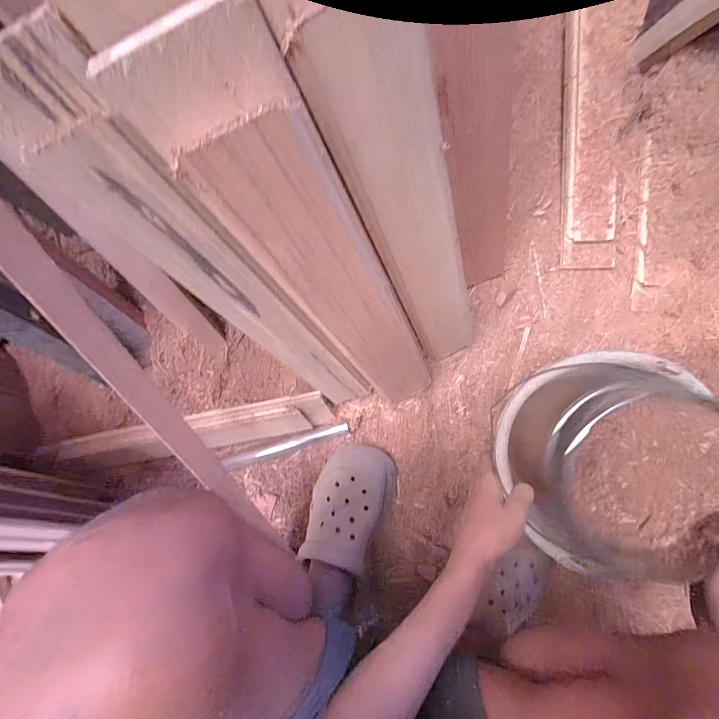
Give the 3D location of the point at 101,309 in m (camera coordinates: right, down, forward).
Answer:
(-0.350, -0.066, 0.538)

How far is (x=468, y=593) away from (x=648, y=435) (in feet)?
0.748

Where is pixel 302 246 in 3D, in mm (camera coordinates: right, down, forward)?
(-37, -73, 250)

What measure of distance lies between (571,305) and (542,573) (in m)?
0.387

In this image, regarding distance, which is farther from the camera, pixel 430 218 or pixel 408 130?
pixel 430 218

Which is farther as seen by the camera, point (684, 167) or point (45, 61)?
point (684, 167)

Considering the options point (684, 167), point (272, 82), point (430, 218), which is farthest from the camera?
point (684, 167)

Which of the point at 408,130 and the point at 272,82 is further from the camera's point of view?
the point at 408,130

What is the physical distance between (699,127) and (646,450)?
1.440 feet

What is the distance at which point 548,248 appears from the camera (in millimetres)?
530

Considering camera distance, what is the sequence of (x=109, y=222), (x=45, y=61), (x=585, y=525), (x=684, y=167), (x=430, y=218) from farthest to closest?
(x=684, y=167) > (x=585, y=525) > (x=430, y=218) > (x=109, y=222) > (x=45, y=61)

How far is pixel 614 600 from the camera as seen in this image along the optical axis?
0.517m

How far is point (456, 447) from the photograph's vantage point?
0.535m

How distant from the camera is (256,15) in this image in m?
0.160

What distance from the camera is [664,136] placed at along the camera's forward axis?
474 millimetres

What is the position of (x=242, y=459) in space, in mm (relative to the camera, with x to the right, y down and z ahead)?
(-191, 169, 627)

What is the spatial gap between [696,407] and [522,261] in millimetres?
299

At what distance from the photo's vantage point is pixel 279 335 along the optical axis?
0.392 m

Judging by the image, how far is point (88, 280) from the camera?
511 mm

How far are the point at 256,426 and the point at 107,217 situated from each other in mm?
356

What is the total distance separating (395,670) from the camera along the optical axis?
12.03 inches

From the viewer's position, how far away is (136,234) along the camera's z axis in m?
0.276

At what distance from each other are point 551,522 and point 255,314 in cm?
37.3
